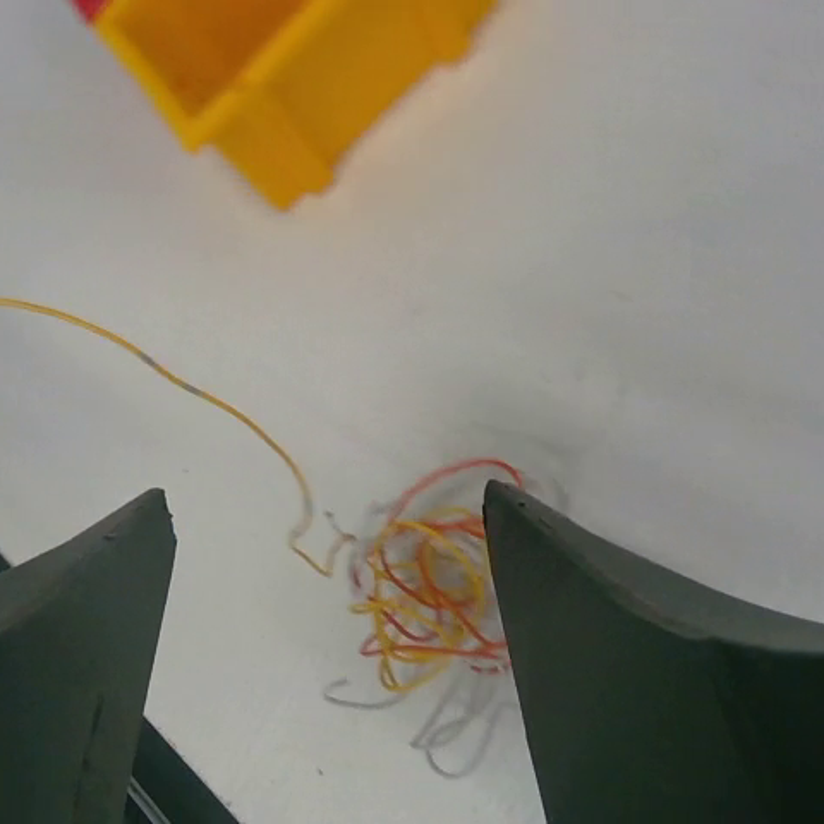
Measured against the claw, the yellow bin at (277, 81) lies left.
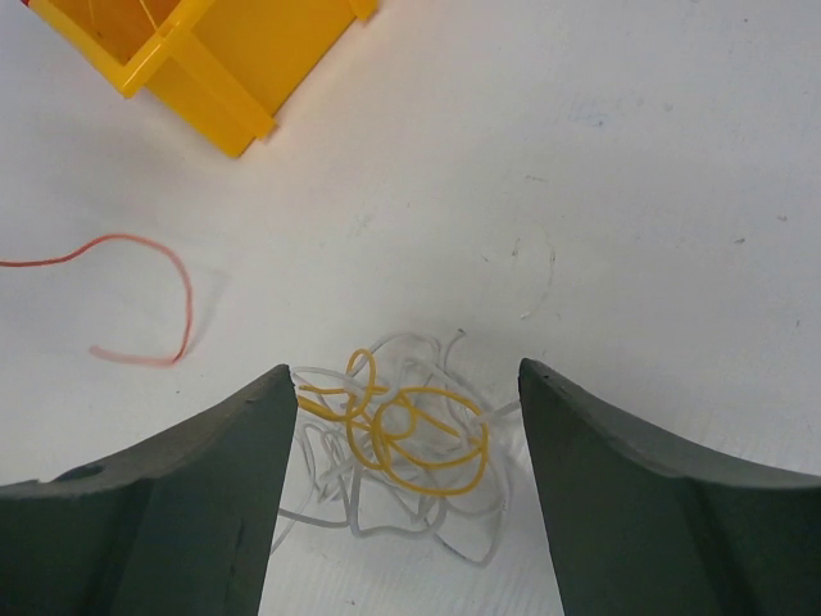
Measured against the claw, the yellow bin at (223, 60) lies left.
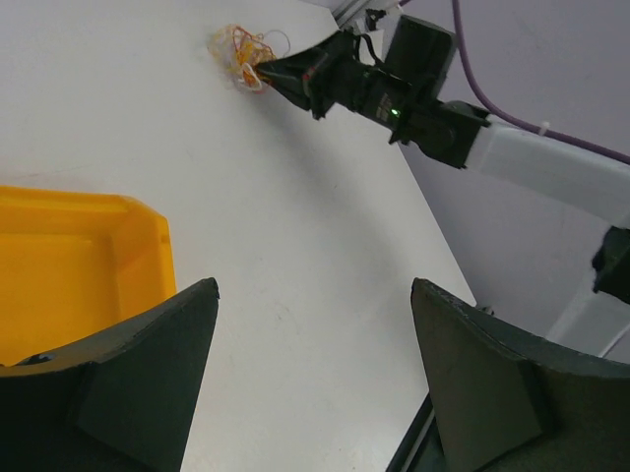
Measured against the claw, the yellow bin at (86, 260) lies left.
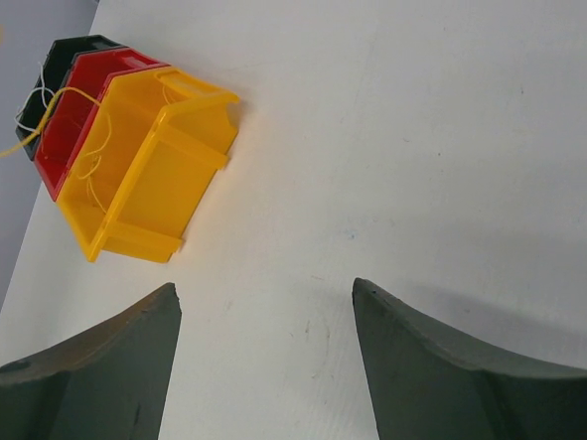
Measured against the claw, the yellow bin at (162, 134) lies left.
